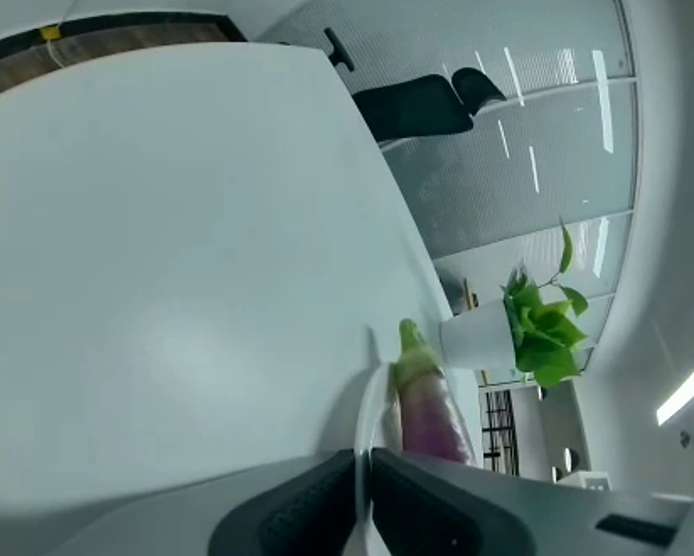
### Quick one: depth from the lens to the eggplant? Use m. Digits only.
0.12

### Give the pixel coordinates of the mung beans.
not visible

